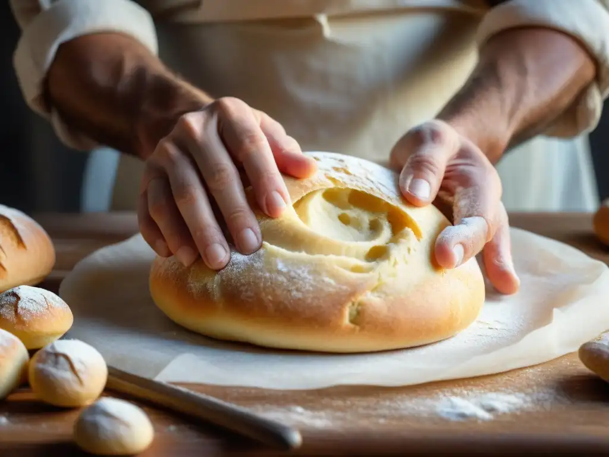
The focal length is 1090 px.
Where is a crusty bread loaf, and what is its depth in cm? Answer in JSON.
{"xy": [330, 272], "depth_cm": 77.5}
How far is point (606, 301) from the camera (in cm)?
85.0
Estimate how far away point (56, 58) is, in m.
1.11
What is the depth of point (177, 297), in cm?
80.7
